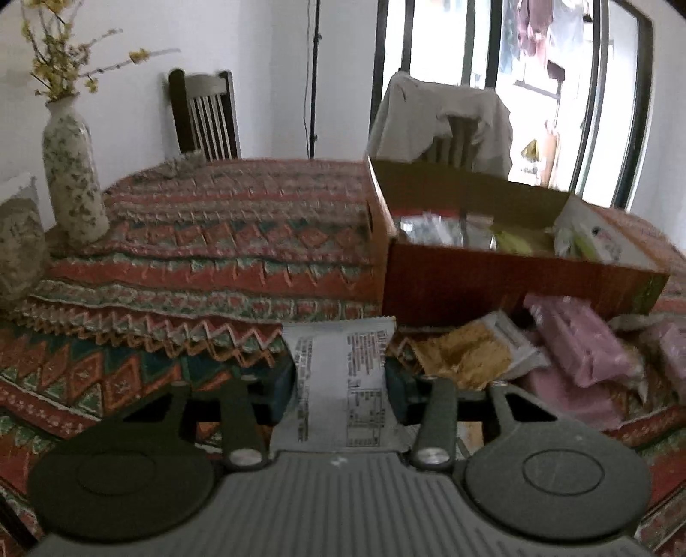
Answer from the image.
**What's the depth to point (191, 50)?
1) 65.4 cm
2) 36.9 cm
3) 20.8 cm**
1

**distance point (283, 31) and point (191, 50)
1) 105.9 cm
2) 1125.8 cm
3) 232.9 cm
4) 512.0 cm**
1

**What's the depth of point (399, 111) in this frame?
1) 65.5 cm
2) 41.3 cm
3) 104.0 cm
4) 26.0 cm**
3

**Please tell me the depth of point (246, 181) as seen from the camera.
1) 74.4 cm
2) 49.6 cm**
2

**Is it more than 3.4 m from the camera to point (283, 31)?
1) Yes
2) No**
2

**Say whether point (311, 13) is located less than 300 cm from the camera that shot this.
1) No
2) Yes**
2

